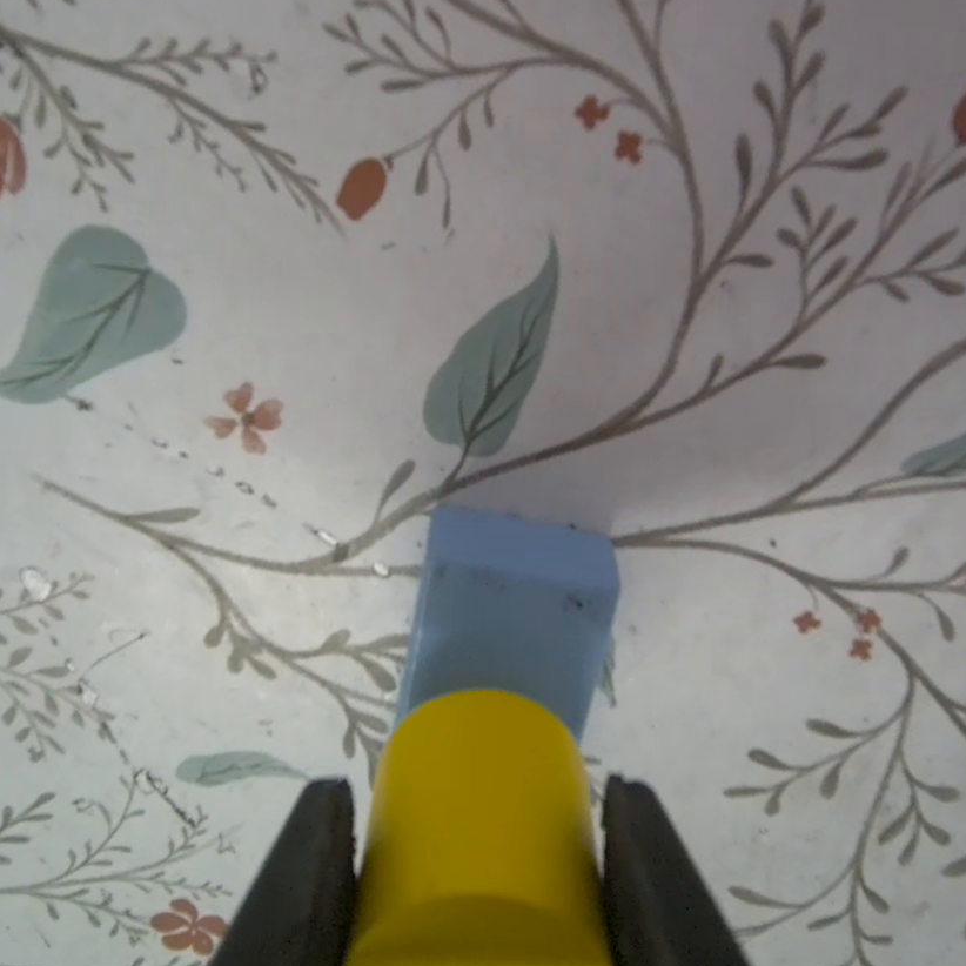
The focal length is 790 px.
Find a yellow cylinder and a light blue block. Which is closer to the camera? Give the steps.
Yellow cylinder: pixel (477, 901), depth ≈ 7.6 cm
Light blue block: pixel (512, 602), depth ≈ 11.3 cm
Depths: 7.6 < 11.3
Closer: yellow cylinder
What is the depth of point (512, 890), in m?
0.077
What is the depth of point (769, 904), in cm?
14.9
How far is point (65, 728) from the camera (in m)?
0.140
